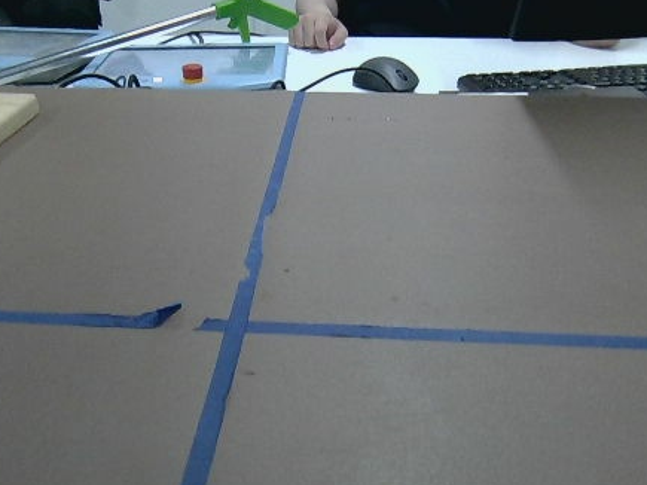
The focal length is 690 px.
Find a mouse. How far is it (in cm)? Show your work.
Pixel: (381, 72)
Edge pixels: (354, 74), (415, 74)
Apparent size = 415 - 354 = 61 px
Physical size: about 9.0 cm
Distance = focal length * physical size / apparent size = 690 * 9.0 / 61 = 101.8 cm
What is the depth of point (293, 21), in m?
1.158
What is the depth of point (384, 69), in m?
0.996
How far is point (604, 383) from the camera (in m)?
0.315
